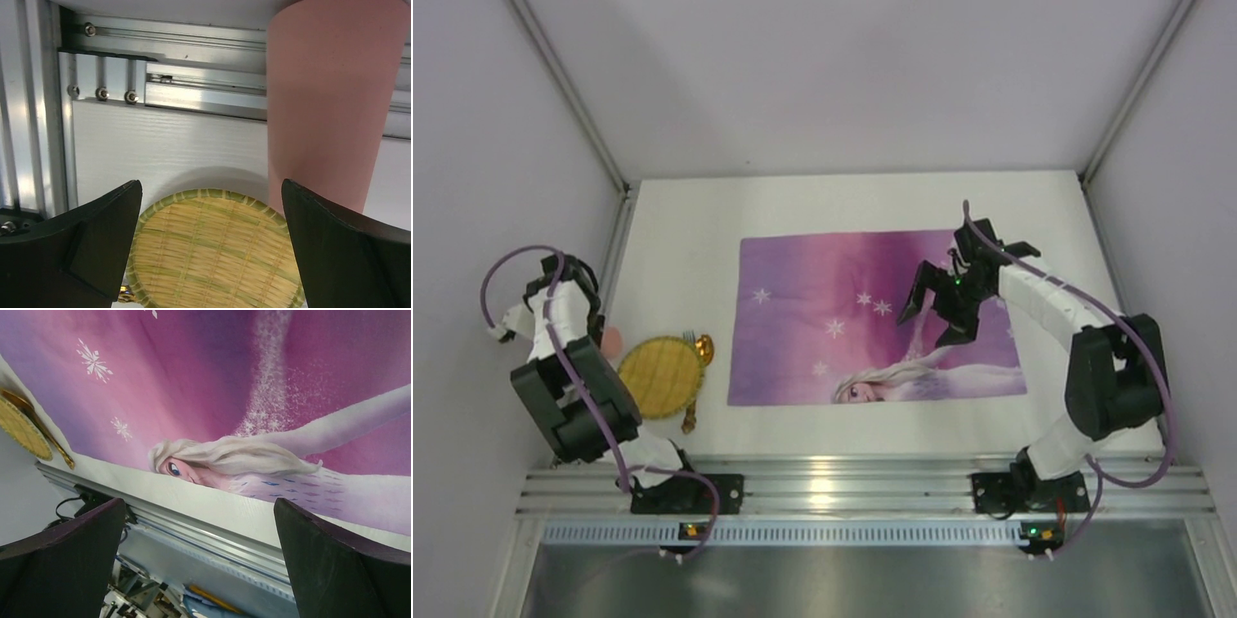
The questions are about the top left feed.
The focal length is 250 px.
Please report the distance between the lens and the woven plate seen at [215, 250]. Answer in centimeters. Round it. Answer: Roughly 25 cm.
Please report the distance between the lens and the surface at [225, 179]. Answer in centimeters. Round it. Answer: Roughly 23 cm.
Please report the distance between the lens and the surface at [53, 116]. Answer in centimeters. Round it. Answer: Roughly 24 cm.
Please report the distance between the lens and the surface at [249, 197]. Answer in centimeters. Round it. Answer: Roughly 21 cm.
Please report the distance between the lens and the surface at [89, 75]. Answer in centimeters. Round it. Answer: Roughly 24 cm.
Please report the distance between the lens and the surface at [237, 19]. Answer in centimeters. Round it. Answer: Roughly 21 cm.
